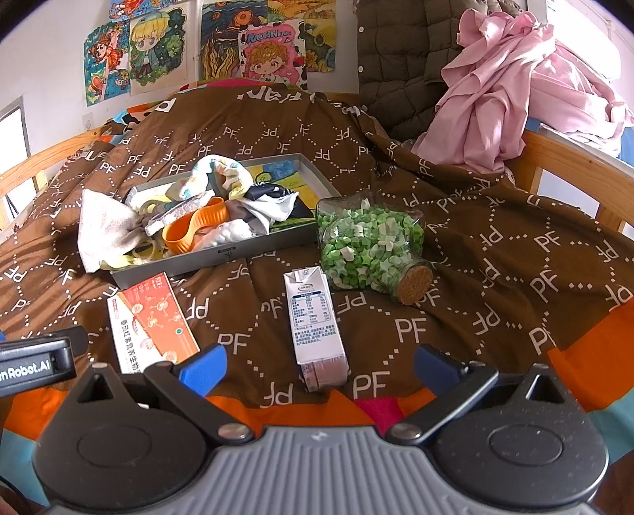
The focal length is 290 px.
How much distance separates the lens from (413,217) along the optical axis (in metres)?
0.346

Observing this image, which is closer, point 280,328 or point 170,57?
point 280,328

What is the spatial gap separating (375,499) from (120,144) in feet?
2.464

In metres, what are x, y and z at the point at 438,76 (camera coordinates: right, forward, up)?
(0.270, 0.515, 0.455)

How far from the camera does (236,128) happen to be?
598 millimetres

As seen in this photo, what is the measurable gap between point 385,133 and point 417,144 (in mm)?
127

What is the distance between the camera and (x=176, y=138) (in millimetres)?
562

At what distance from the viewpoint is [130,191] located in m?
0.463

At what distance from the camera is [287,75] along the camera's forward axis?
3.037 feet

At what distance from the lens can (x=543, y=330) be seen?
19.5 cm

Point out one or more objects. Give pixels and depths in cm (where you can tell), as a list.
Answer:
- brown quilt (456, 246): 32.8 cm
- orange band (194, 226)
- grey tray (222, 254): 37.3 cm
- milk carton (315, 321): 25.2 cm

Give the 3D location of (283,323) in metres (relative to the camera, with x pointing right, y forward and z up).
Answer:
(-0.036, 0.302, -0.047)

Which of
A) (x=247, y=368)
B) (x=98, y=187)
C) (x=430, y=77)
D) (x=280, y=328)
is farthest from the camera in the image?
(x=430, y=77)

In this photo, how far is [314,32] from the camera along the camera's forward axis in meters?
0.833

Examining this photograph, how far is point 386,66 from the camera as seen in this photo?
0.659 m

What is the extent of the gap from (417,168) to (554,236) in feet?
0.861

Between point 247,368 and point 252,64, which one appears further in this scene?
point 252,64

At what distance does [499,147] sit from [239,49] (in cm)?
99.4
